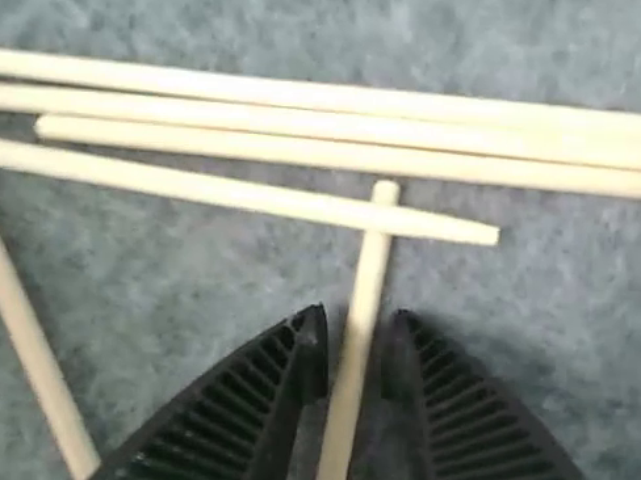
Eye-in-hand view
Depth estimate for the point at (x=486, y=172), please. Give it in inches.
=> 4.6 inches.
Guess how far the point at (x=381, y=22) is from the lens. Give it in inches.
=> 5.1 inches.
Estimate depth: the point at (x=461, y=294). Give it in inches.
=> 4.8 inches.
